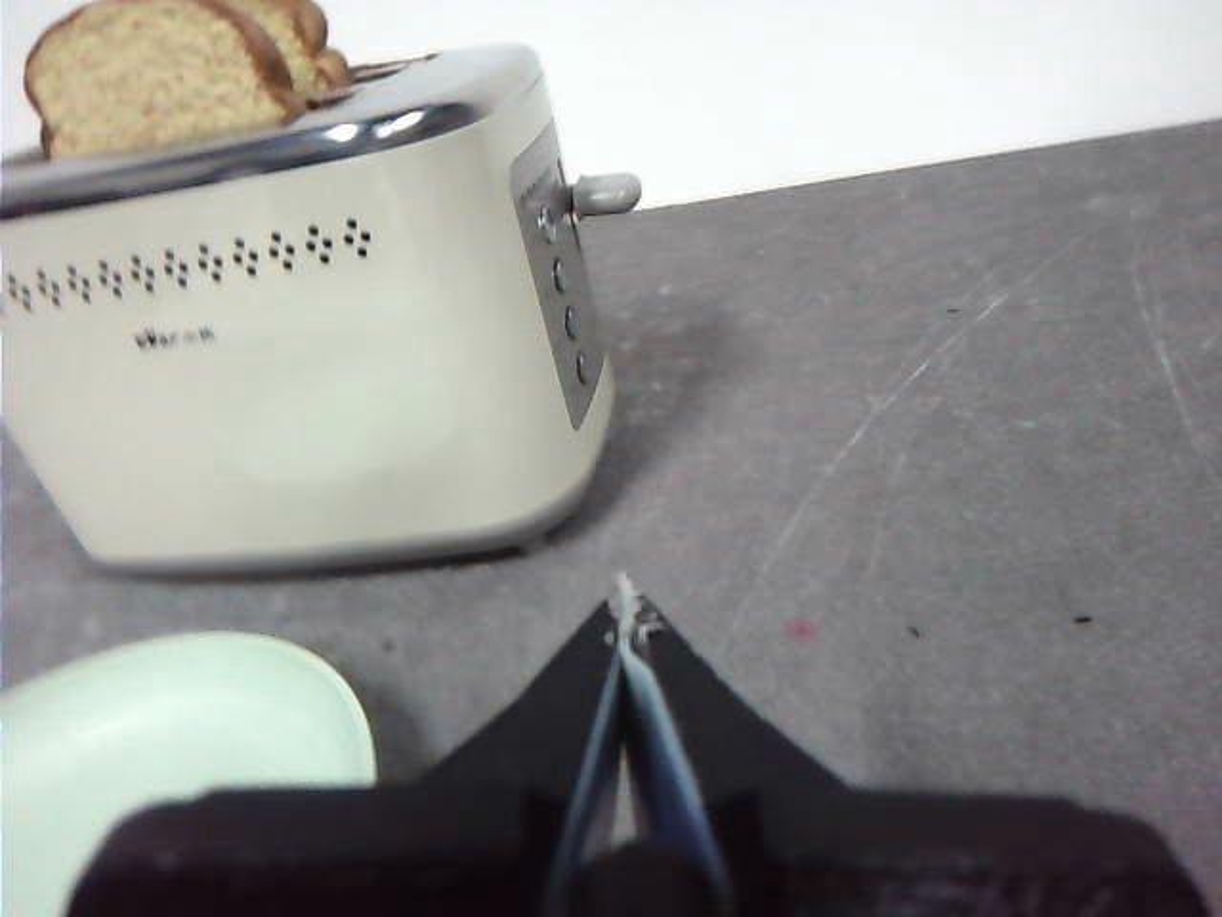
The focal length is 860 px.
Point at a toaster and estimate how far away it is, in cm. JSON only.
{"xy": [287, 325], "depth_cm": 30.0}
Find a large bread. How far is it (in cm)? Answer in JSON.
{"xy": [149, 77], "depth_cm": 31.7}
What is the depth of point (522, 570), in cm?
35.7
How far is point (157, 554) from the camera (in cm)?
37.5
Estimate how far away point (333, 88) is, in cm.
34.9
